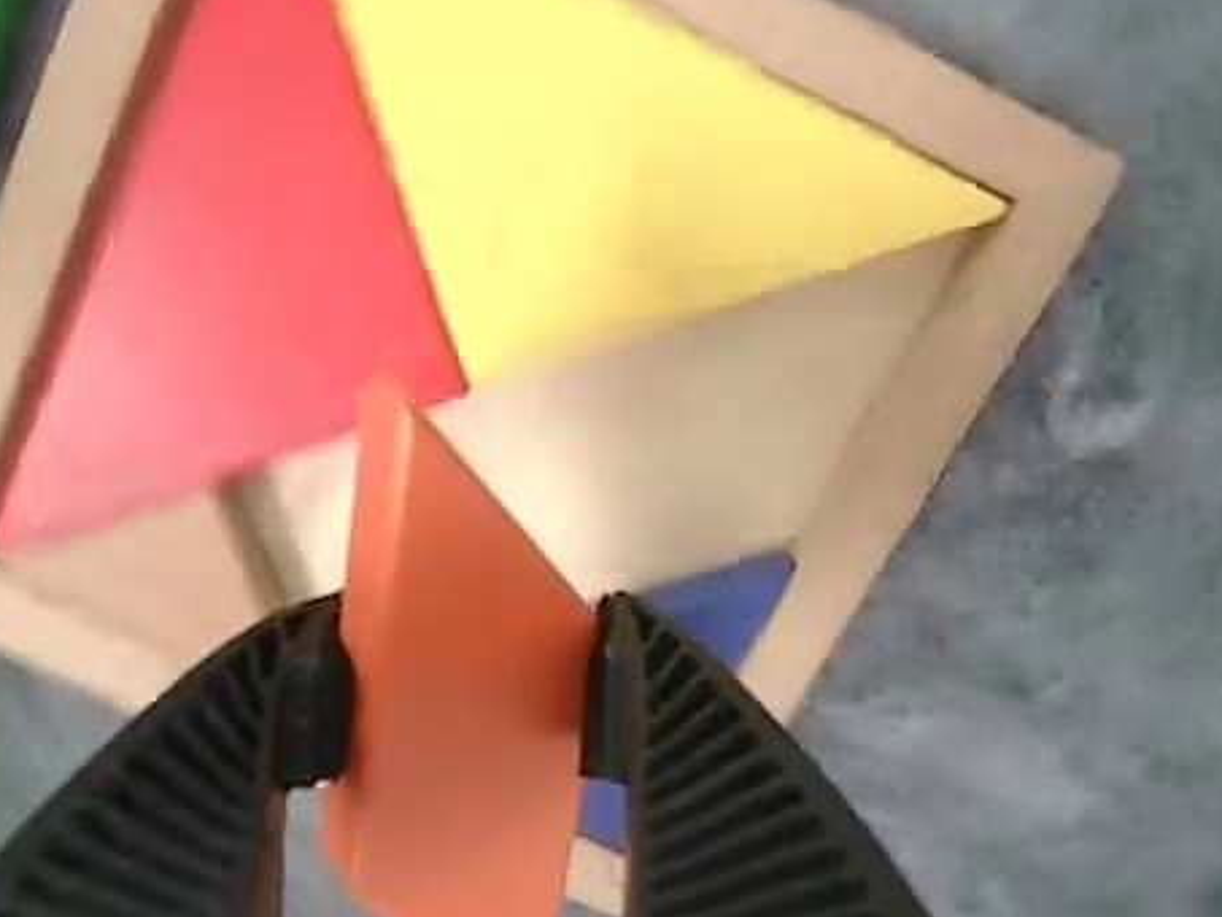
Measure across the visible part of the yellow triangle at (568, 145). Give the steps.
True size ≈ 4.6 cm
Edges: (456, 344), (646, 8)
Size in the image = √((646 − 456)² + (344 − 8)²) = 386 px
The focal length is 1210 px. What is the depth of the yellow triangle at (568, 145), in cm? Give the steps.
Distance from the camera = focal length × true size / size in the image = 1210 × 4.6 / 386 = 14.4 cm
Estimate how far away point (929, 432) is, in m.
0.154
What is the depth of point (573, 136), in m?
0.149
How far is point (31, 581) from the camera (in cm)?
16.5
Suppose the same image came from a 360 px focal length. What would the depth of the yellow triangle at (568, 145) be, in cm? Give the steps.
Distance from the camera = focal length × true size / size in the image = 360 × 4.6 / 386 = 4.3 cm
